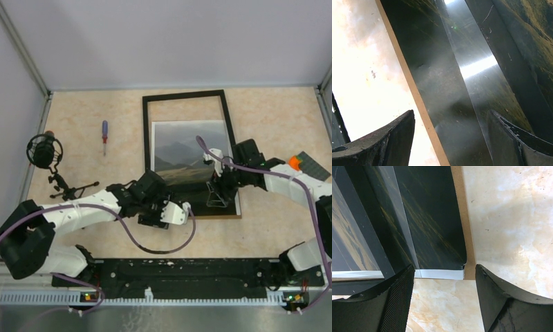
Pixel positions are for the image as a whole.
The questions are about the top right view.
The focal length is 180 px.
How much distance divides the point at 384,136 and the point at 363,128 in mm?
179

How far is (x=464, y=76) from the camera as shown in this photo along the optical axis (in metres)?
0.166

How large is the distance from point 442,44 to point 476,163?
0.116m

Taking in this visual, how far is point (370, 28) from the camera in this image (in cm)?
23.7

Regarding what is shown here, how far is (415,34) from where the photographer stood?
0.618 ft

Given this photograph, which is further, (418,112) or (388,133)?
(418,112)

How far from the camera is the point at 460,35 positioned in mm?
166

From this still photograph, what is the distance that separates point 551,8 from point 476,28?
6.1cm

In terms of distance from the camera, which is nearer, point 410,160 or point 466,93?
point 466,93

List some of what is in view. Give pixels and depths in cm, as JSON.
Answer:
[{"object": "glassy strip", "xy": [474, 67], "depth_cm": 16.1}]

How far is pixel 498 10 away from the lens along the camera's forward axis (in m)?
0.154

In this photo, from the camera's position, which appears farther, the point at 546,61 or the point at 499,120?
the point at 546,61

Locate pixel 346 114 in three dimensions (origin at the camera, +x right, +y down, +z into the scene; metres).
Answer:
(-0.133, 0.044, 0.261)

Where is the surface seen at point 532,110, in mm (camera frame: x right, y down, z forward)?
(73, 23, 142)

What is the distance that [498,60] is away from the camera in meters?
0.153

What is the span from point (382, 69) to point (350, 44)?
6.0 cm

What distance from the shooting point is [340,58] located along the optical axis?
10.20 inches

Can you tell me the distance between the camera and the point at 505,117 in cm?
15.1
